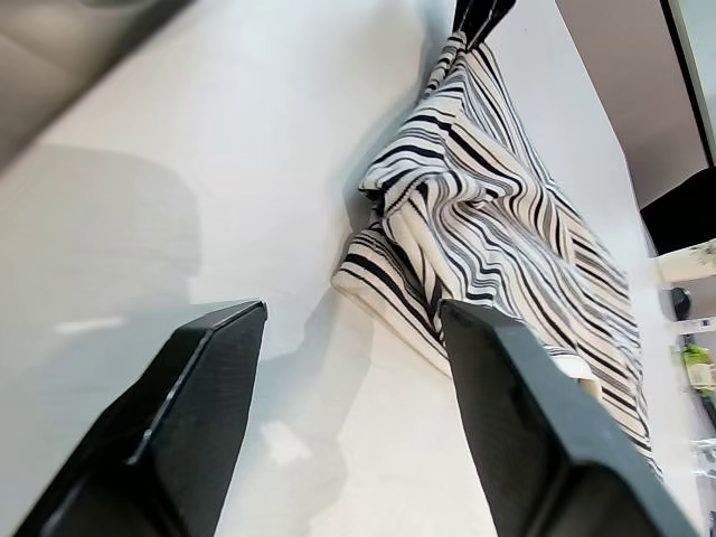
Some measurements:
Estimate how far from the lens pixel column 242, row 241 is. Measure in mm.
The camera is 110 millimetres from pixel column 242, row 241.
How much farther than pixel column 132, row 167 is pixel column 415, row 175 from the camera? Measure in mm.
Roughly 43 millimetres farther from the camera.
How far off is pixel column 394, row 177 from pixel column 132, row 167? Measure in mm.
Best guess: 88 millimetres.
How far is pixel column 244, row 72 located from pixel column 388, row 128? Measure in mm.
I get 76 millimetres.
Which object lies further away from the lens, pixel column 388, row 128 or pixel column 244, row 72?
Pixel column 388, row 128 is deeper.
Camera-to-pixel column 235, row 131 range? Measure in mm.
117 millimetres or so.
